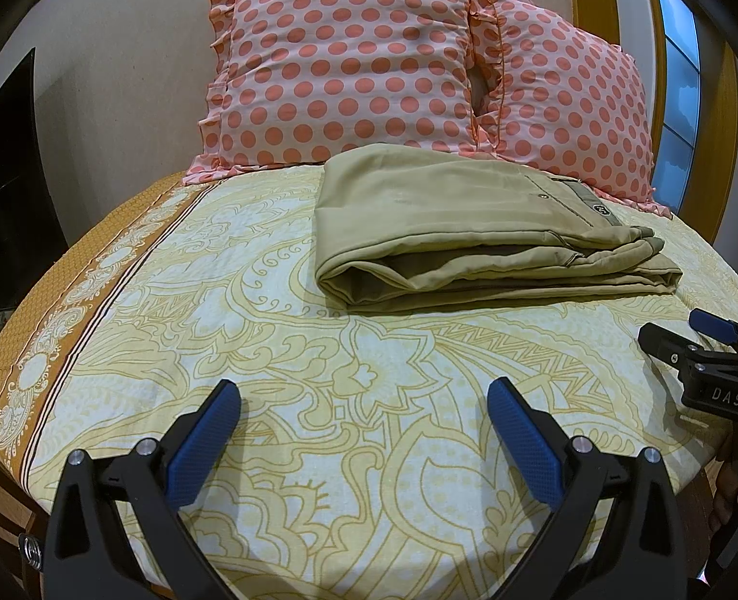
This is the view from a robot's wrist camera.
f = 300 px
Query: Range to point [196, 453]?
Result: 0.068 meters
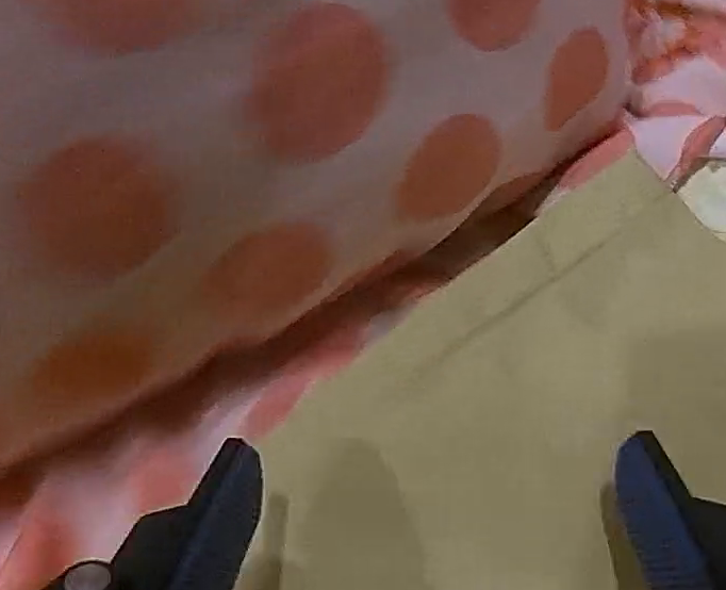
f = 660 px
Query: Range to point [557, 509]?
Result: 0.134 meters
